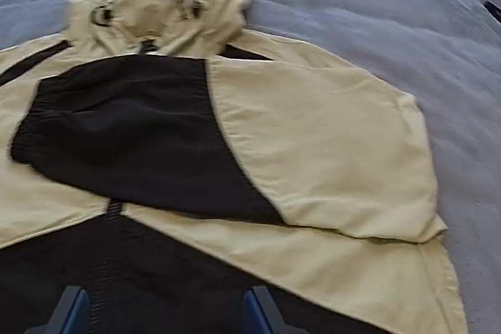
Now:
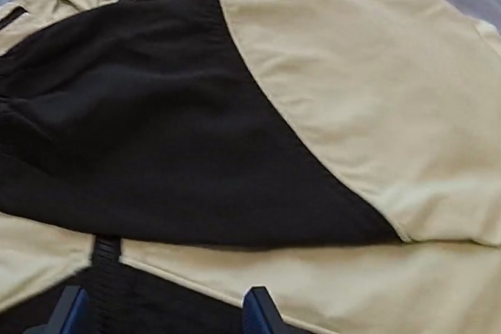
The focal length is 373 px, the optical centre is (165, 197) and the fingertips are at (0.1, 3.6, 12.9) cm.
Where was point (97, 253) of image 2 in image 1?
[109, 208]
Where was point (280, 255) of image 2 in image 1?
[213, 221]
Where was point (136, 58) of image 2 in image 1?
[145, 97]
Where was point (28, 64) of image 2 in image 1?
[73, 87]
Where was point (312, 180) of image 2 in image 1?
[238, 184]
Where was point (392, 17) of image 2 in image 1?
[327, 87]
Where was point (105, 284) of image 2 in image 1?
[110, 225]
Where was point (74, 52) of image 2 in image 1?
[105, 85]
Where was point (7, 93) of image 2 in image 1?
[57, 104]
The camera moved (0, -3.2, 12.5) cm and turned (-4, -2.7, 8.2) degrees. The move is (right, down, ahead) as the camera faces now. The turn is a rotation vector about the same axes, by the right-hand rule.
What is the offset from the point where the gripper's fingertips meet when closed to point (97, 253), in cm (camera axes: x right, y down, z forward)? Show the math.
Same point in image 1: (109, 208)
Lens distortion: small
With the camera's turn undone = (109, 208) rotated by (4, 2.7, -8.2) degrees = (127, 189)
Parallax in y = 189 - 253 = -64 px
Pixels from centre = 189 - 197 = -8 px
Depth = (focal length * move down - pixels from centre * move ahead) / parallax = (373 * (-3.2) - (-8) * 12.5) / (-64) = (-1193.6 - (-100)) / (-64) = -1093.6 / (-64) = 17.1 cm
Right of the camera = (x - centre x) * depth / focal length = (97 - 165) * 17.1 / 373 = -3.1 cm
Down from the camera = (y - centre y) * depth / focal length = (253 - 197) * 17.1 / 373 = 2.6 cm
From the fingertips = (right, down, depth) - fingertips = (-3.1, 2.6, 17.1) - (0.1, 3.6, 12.9) = (-3.2, -1.0, 4.2) cm
Would the fingertips close on that exact spot? no
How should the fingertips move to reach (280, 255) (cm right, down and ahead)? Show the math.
Same point in image 1: (213, 221)
Lens distortion: small
With the camera's turn undone = (213, 221) rotated by (4, 2.7, -8.2) degrees = (232, 187)
Parallax in y = 187 - 255 = -68 px
Pixels from centre = 187 - 197 = -10 px
Depth = (focal length * move down - pixels from centre * move ahead) / parallax = (373 * (-3.2) - (-10) * 12.5) / (-68) = (-1193.6 - (-125)) / (-68) = -1068.6 / (-68) = 15.7 cm
Right of the camera ≈ 5.0 cm
Down from the camera ≈ 2.6 cm
From the fingertips = (right, down, depth) - fingertips = (5.0, 2.6, 15.7) - (0.1, 3.6, 12.9) = (4.9, -1.0, 2.8) cm
Would the fingertips close on that exact spot? no
